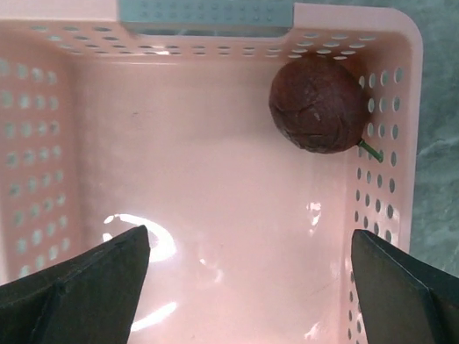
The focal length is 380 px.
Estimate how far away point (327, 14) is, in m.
0.179
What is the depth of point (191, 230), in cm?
27.2
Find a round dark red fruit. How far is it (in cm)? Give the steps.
Location: (319, 98)
Edges: (269, 104), (366, 104)
Span in pixels = 366 - 269 = 97 px
Actual span: about 5.7 cm
Depth = focal length * actual span / span in pixels = 380 * 5.7 / 97 = 22.3 cm
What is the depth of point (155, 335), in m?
0.283
